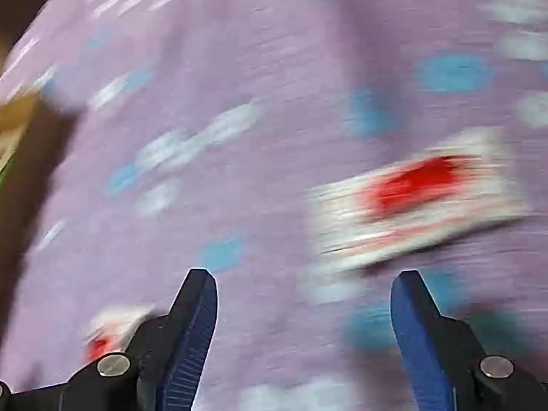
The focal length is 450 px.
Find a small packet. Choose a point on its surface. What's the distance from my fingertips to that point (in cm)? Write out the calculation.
Where the fingertips would meet: pixel (304, 286), depth ≈ 12.9 cm
Small packet: pixel (454, 188), depth ≈ 15.6 cm
Ahead = object depth - fingertip depth = 15.6 - 12.9 = 2.7 cm
Right of the fingertips ≈ 5.5 cm
Down from the fingertips ≈ -2.8 cm
Total distance = √(ahead² + right² + down²) = √(2.7² + 5.5² + (-2.8)²) = 6.7 cm
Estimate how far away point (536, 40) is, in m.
0.167
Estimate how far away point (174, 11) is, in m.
0.327
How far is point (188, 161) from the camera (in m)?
0.235
